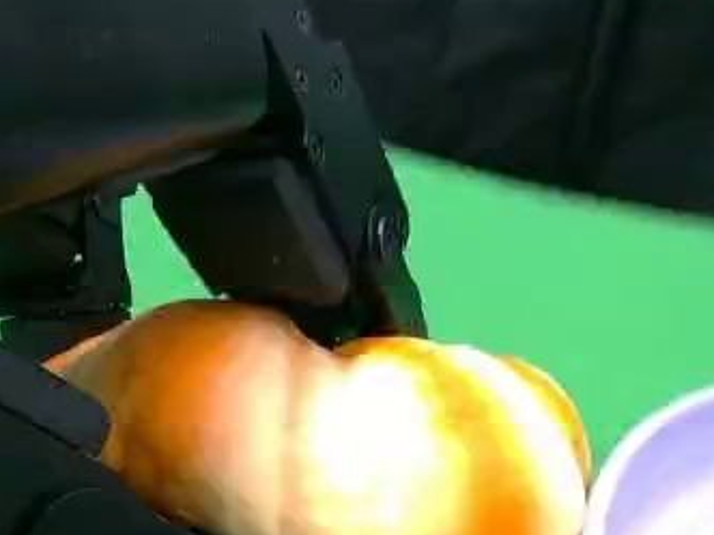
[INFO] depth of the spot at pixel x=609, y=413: 237 millimeters.
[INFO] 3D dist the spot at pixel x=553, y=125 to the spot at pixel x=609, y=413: 506 millimeters.
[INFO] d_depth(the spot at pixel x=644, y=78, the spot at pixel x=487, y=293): 390 millimeters.
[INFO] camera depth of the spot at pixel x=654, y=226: 395 millimeters.
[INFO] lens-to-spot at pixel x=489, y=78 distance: 698 millimeters.
